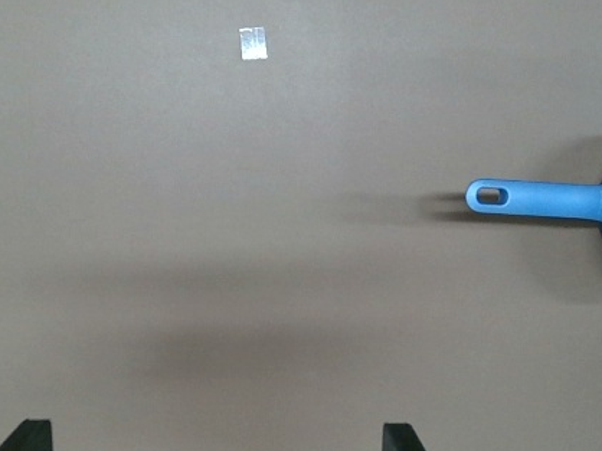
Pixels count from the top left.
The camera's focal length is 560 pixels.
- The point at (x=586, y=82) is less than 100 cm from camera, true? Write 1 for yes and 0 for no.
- 1
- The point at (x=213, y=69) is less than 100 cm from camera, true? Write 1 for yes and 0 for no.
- 1
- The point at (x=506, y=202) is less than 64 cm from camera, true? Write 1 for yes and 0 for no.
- 1
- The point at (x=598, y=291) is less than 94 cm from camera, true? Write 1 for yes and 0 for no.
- 1
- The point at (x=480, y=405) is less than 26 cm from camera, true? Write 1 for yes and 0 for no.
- 0
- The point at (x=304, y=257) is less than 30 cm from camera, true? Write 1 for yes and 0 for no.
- 0
